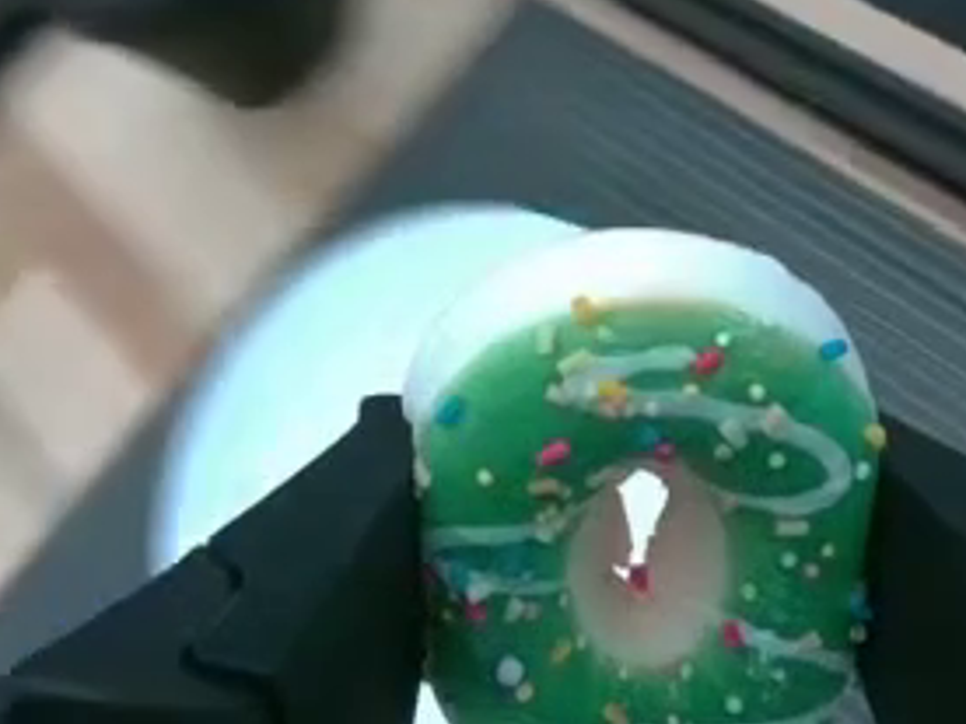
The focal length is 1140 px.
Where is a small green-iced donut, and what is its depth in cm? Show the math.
Pixel: (642, 358)
Endpoints: (425, 546), (868, 511)
Span in pixels = √((868 - 425)² + (546 - 511)²) = 444 px
Physical span ≈ 3.6 cm
Distance from the camera = focal length × physical span / span in pixels = 1140 × 3.6 / 444 = 9.2 cm
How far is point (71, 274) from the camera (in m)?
0.464
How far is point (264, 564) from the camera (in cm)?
7.2
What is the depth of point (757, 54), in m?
0.390
